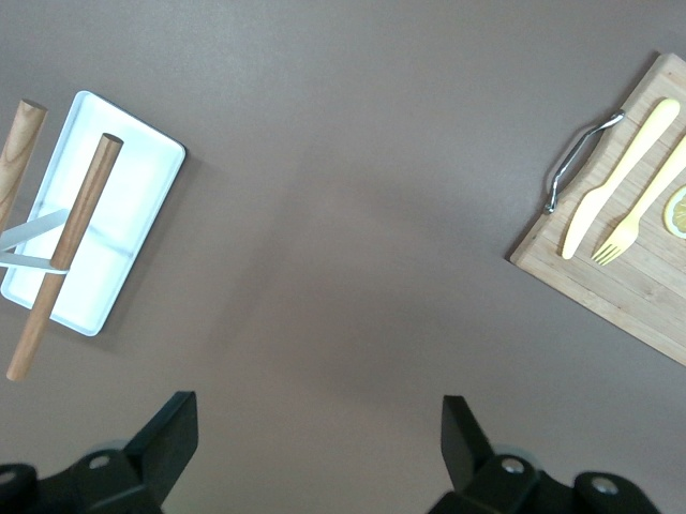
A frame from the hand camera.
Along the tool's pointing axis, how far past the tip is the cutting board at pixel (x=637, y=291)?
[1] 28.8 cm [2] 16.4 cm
[1]
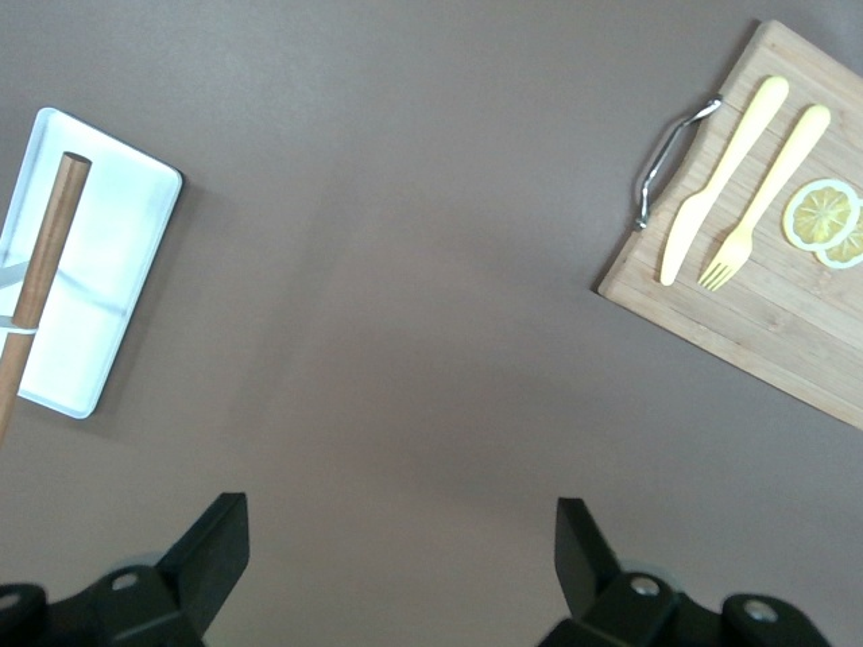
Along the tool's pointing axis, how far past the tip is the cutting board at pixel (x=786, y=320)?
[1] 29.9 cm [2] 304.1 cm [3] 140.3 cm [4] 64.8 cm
[1]
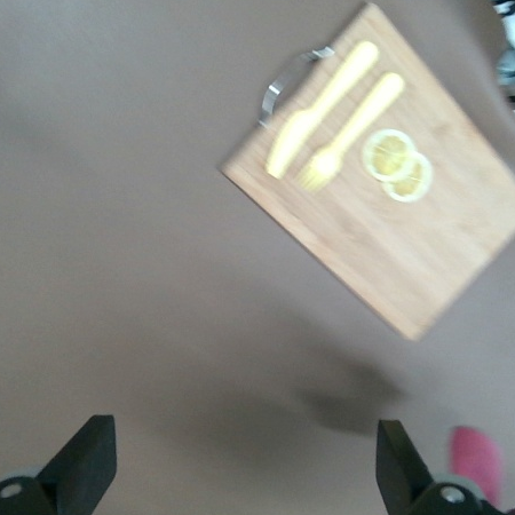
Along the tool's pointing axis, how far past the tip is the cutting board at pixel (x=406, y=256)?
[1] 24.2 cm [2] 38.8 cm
[2]
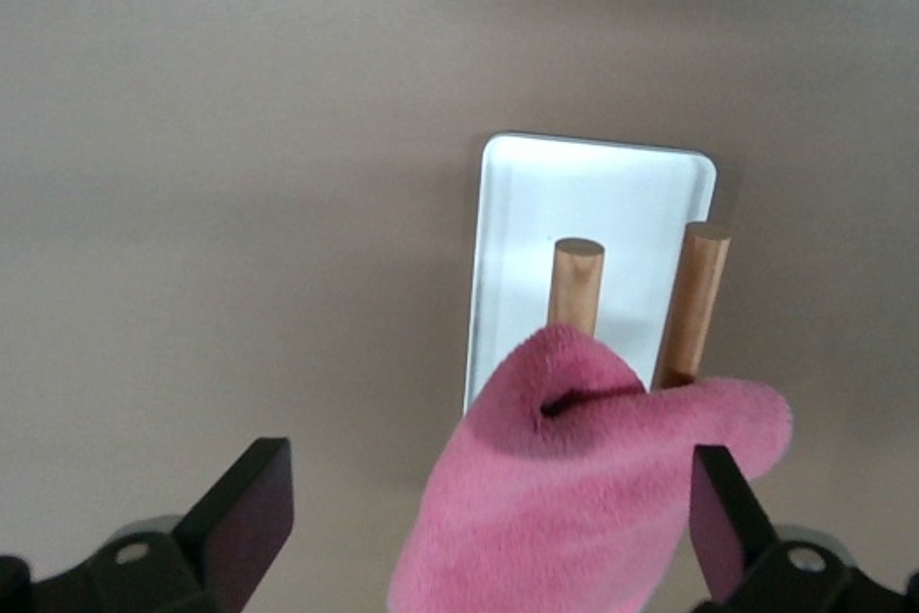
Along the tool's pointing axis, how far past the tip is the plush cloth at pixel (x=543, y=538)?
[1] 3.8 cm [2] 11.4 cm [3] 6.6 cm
[1]
